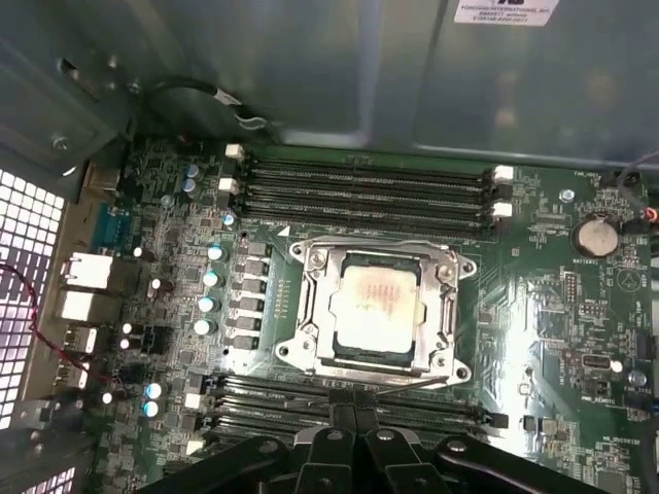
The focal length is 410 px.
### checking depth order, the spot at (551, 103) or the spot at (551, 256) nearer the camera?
spot at (551, 103)

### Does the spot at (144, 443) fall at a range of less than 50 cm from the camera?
Yes.

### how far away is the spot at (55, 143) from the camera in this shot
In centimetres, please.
17.8

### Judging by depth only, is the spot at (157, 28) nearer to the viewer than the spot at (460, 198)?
Yes.

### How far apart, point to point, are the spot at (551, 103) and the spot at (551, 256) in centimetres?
8.5

